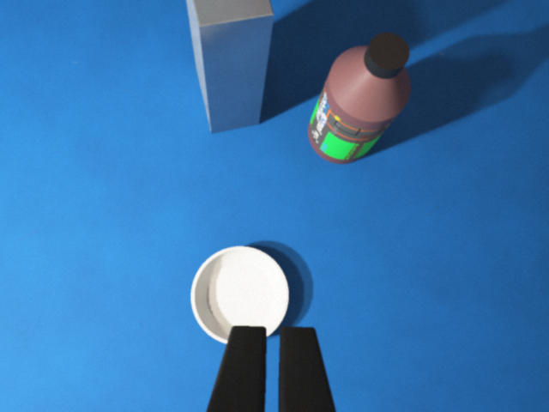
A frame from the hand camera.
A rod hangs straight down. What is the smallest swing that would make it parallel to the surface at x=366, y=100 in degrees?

~34 degrees

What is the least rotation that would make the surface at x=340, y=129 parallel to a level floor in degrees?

~90 degrees

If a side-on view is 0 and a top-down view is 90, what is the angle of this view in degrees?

~76 degrees

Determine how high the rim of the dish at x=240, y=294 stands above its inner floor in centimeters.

~1.8 centimeters

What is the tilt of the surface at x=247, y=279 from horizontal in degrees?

~0 degrees

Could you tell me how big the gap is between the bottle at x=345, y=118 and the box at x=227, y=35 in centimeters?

~5.1 centimeters

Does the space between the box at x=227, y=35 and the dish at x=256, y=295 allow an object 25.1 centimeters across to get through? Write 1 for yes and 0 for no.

0

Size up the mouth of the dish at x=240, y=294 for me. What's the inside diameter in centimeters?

~8.2 centimeters

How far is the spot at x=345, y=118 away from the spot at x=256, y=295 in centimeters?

~18.0 centimeters

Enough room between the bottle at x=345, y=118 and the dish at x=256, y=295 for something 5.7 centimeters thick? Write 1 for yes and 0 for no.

1

